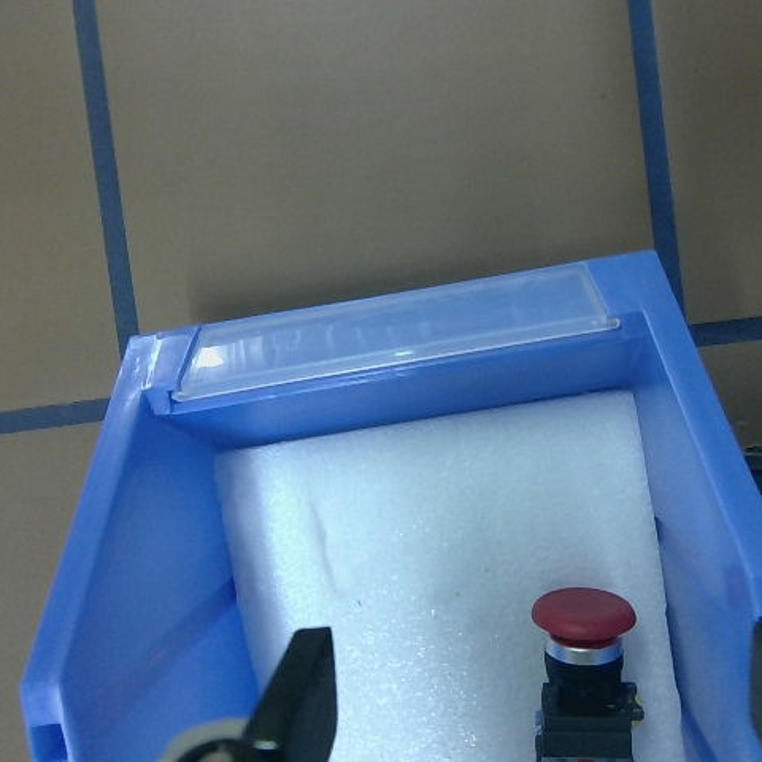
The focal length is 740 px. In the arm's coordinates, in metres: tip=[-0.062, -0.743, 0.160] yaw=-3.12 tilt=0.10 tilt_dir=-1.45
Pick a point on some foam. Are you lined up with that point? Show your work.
Foam: at (418, 535)
Going straight down, the gripper lands at: (518, 522)
Error right in the picture: about -0.041 m
Error up in the picture: about -0.005 m
Picture right, in the arm's axes = (cos(yaw), sin(yaw)) = (cos(-3.12), sin(-3.12)) = (-1.000, -0.022)
Picture up, in the arm's axes = (-sin(yaw), cos(yaw)) = (0.022, -1.000)
Move = error right * picture right + error up * picture up = -0.041 * (-1.000, -0.022) + (-0.005) * (0.022, -1.000) = (0.041, 0.006) m
Goal = tip + move = (-0.062, -0.743) + (0.041, 0.006) = (-0.021, -0.737) m
Length of the move = sqrt(0.041^2 + 0.006^2) = 0.041 m
Lined up (within 0.02 m)? 0.041 >= 0.02, so no
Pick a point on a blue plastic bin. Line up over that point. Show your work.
Blue plastic bin: at (138, 658)
Going straight down, the gripper lands at: (518, 522)
Error right in the picture: about -0.125 m
Error up in the picture: about -0.028 m
Picture right, in the arm's axes = (cos(yaw), sin(yaw)) = (cos(-3.12), sin(-3.12)) = (-1.000, -0.022)
Picture up, in the arm's axes = (-sin(yaw), cos(yaw)) = (0.022, -1.000)
Move = error right * picture right + error up * picture up = -0.125 * (-1.000, -0.022) + (-0.028) * (0.022, -1.000) = (0.124, 0.031) m
Goal = tip + move = (-0.062, -0.743) + (0.124, 0.031) = (0.062, -0.712) m
Length of the move = sqrt(0.124^2 + 0.031^2) = 0.128 m
Lined up before moving (within 0.02 m)? 0.128 >= 0.02, so no
